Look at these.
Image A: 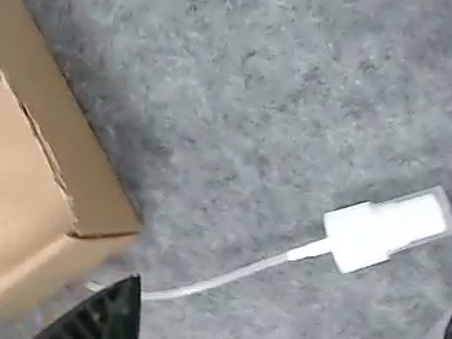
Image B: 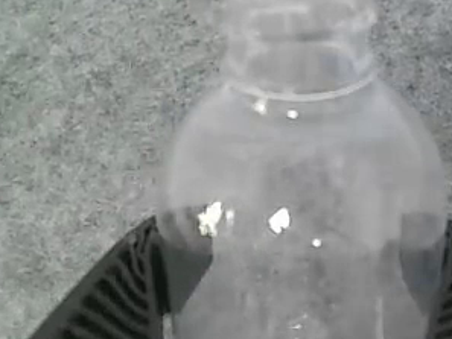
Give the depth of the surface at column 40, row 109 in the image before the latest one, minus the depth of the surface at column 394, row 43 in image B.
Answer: 4 cm
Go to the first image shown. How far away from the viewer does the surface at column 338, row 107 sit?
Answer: around 28 cm
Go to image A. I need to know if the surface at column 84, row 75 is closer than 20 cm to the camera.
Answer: no
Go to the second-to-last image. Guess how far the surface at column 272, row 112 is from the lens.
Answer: around 30 cm
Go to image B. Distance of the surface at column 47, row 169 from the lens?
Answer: around 28 cm
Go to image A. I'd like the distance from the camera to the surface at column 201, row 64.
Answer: around 31 cm
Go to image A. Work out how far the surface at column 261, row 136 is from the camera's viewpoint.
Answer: around 30 cm
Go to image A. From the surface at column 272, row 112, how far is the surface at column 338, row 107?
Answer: around 3 cm
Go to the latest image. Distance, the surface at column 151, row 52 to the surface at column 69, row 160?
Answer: around 5 cm
